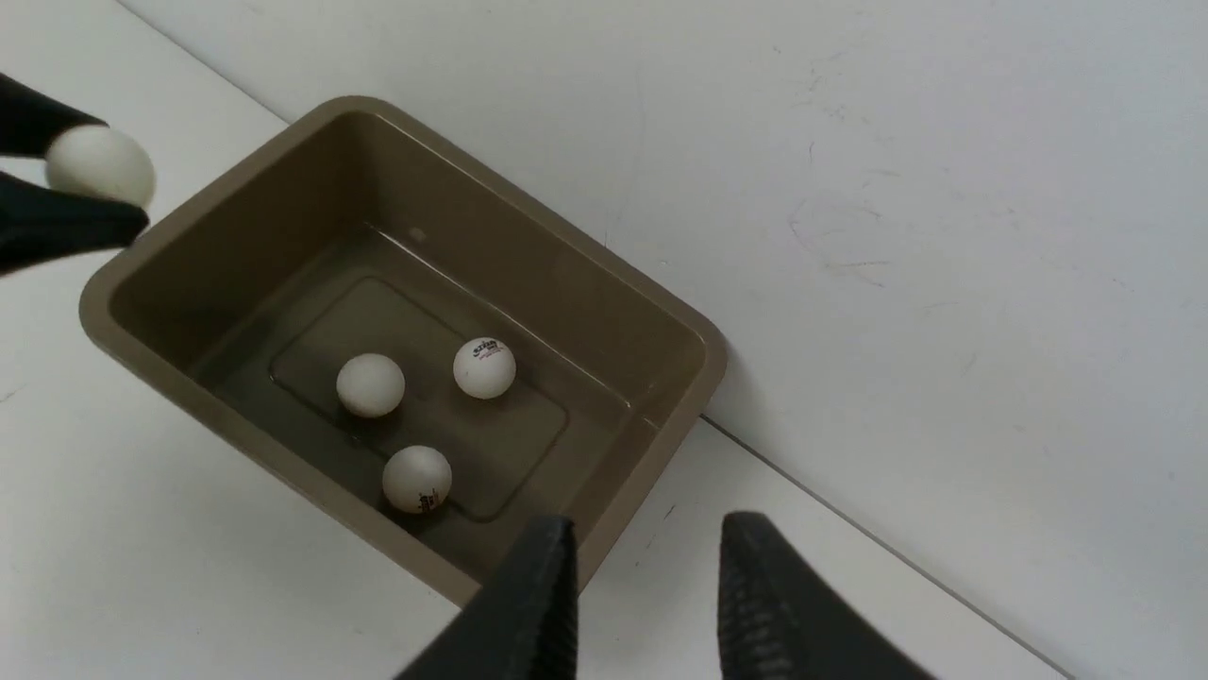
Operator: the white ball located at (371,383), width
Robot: Something like 3.9 cm.
